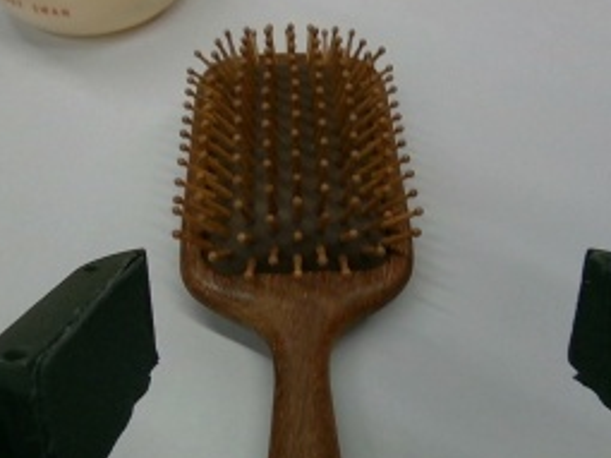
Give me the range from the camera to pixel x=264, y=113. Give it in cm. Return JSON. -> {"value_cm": 22.1}
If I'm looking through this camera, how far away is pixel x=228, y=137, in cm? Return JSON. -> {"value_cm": 21.1}
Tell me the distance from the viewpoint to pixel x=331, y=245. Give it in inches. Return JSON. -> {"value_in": 7.2}
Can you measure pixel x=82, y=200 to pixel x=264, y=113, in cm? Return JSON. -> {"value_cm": 8.2}
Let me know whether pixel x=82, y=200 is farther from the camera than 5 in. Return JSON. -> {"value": true}
